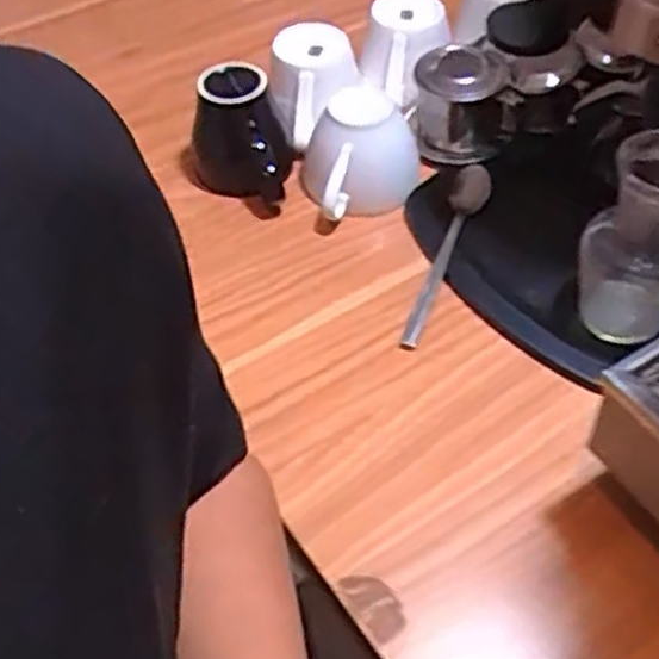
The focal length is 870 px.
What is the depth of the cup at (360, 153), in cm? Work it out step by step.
Edges: (360, 84), (360, 217)
Actual size ≈ 9.8 cm
Size in the image = 217 - 84 = 133 px
Depth = focal length · actual size / size in the image = 870 · 9.8 / 133 = 64.1 cm
